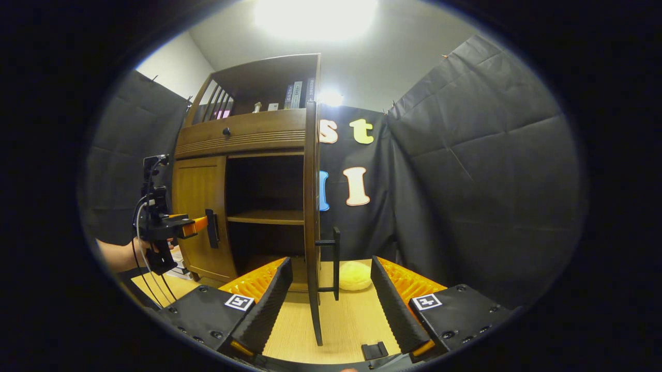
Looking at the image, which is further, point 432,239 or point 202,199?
point 432,239

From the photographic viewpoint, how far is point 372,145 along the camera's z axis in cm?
134.8

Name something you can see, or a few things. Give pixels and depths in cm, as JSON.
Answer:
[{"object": "shoe cabinet", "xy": [243, 139], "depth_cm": 44.5}, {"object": "soft yellow ball", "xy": [354, 275], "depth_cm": 58.5}]

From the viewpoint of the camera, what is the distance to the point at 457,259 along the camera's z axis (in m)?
0.545

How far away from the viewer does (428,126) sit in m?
0.769

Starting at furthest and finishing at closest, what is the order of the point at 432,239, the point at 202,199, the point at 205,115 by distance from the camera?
the point at 432,239 > the point at 205,115 > the point at 202,199

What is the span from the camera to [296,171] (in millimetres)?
770

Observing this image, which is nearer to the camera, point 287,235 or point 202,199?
point 202,199

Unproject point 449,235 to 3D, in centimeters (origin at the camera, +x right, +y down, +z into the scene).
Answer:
(55.4, 24.5, 62.1)

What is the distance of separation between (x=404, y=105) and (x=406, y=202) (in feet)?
2.720

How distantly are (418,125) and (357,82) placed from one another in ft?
3.541

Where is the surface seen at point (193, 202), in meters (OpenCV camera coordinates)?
(-0.480, 0.049, 0.424)

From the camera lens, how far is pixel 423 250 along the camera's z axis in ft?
2.632

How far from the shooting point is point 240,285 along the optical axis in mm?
83

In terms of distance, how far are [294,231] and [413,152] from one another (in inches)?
34.58

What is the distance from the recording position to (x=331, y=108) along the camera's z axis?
1357 millimetres

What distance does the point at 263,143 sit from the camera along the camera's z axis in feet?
1.468

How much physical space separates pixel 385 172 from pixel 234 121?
3.789 ft
